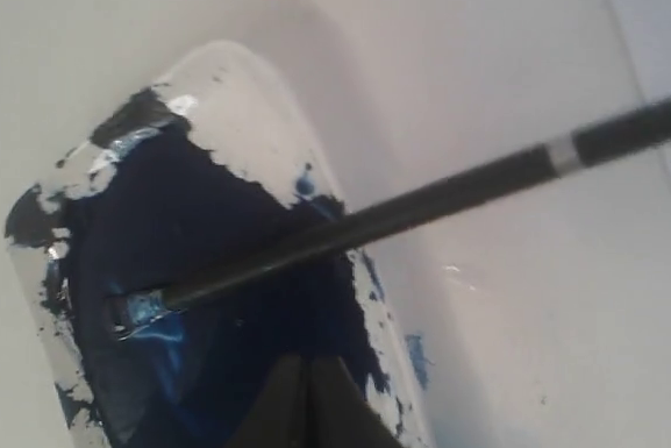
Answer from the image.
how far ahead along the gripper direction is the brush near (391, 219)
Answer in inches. 3.8 inches
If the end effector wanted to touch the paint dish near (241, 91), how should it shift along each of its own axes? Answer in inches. Left by 0.9 inches, then up by 2.1 inches, then forward by 5.1 inches
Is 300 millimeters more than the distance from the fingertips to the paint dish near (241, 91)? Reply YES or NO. YES
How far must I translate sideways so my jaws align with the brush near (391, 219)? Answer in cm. Right by 3.3 centimeters
